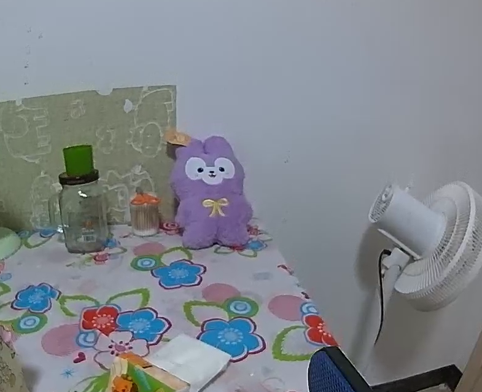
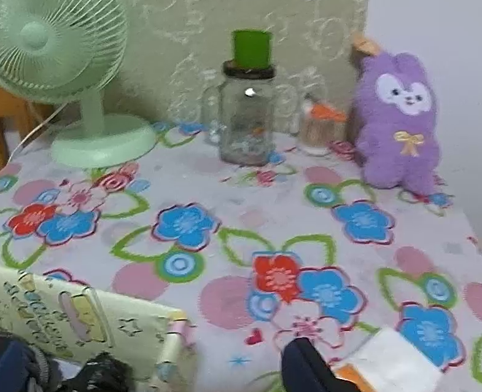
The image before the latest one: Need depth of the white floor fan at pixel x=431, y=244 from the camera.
approx. 28.5 inches
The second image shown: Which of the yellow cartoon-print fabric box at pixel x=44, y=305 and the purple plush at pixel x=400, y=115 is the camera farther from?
the purple plush
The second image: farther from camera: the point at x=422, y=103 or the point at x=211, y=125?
the point at x=211, y=125
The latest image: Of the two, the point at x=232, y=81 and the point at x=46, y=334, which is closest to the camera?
the point at x=46, y=334
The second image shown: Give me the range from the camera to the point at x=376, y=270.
approx. 15.2 inches
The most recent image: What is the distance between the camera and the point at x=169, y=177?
approx. 20.0 inches
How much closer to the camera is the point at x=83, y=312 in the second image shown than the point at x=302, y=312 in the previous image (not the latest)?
10.9 inches
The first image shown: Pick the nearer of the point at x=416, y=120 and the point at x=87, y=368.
the point at x=87, y=368
